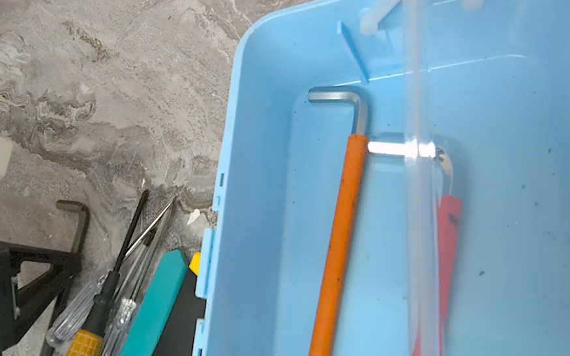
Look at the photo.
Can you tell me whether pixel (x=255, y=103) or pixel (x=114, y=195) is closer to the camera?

pixel (x=255, y=103)

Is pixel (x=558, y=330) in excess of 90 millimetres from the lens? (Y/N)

Y

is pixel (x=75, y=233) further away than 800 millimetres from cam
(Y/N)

N

